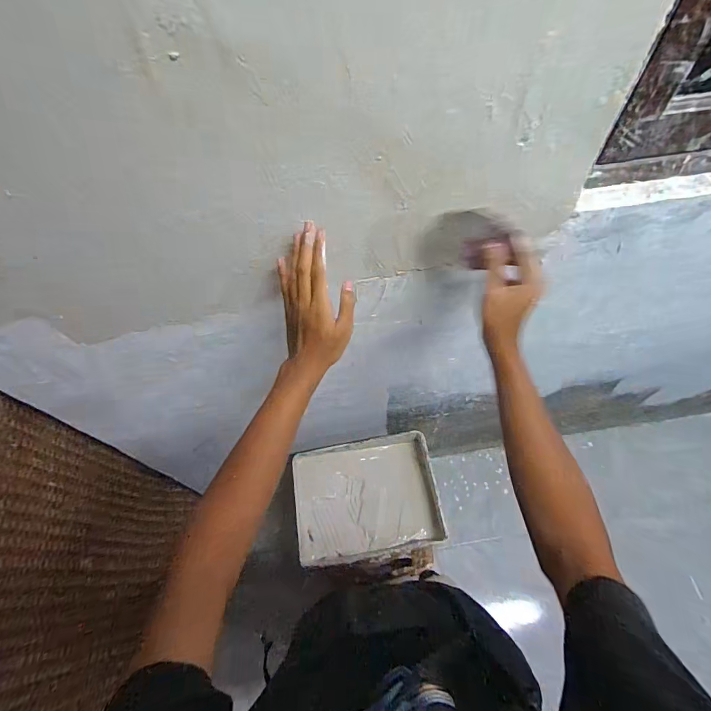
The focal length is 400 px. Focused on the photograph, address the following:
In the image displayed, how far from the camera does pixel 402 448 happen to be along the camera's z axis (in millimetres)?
1059

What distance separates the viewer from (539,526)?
17.58 inches

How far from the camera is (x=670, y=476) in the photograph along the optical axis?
1.677 m

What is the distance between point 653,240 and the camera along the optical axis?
589mm

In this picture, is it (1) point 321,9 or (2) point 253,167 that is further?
(2) point 253,167

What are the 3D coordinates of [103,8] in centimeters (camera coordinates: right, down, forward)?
(-18.1, -25.0, 29.1)

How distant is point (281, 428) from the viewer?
18.57 inches

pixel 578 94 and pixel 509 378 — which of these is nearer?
pixel 578 94

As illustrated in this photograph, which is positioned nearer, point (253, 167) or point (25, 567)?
point (253, 167)

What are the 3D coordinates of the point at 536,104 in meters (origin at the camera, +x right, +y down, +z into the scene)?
(0.177, -0.245, 0.394)

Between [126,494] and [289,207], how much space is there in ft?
3.528

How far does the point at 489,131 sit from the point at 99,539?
124.6 centimetres

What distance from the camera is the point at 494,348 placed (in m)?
0.507

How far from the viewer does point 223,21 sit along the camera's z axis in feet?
0.999

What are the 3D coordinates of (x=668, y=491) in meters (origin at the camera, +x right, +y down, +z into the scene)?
(1.312, 0.571, 1.691)

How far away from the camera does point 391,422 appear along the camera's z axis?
110.4 centimetres

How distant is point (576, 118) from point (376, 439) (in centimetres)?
83.3

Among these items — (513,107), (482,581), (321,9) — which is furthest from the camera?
(482,581)

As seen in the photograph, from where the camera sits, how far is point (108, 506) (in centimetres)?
109.8

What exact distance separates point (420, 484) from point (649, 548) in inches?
39.83

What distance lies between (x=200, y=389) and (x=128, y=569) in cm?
67.3

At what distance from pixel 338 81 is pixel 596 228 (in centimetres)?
40.7

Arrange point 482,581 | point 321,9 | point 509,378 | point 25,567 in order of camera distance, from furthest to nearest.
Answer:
point 482,581 → point 25,567 → point 509,378 → point 321,9
